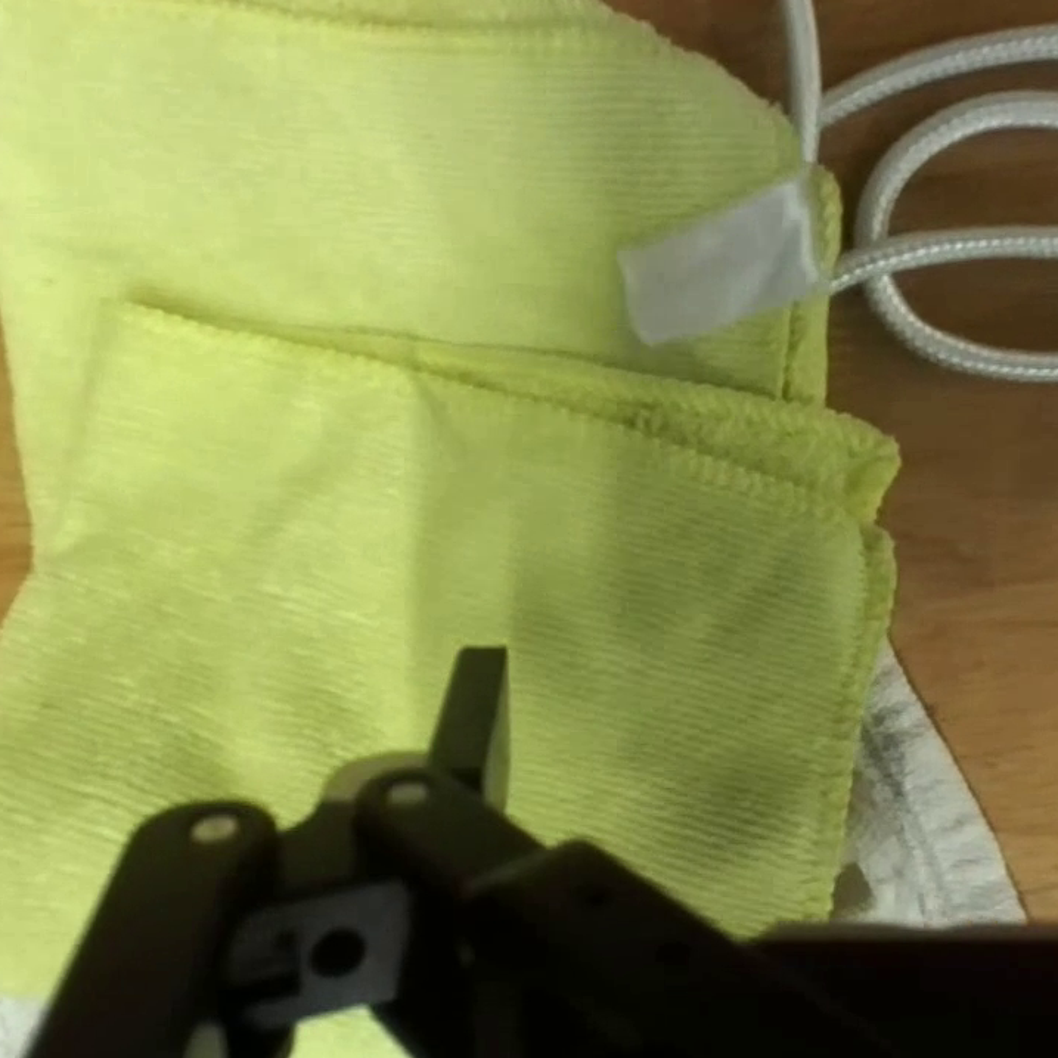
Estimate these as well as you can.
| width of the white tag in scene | 1.8 centimeters |
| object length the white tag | 3.3 centimeters |
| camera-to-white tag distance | 18.4 centimeters |
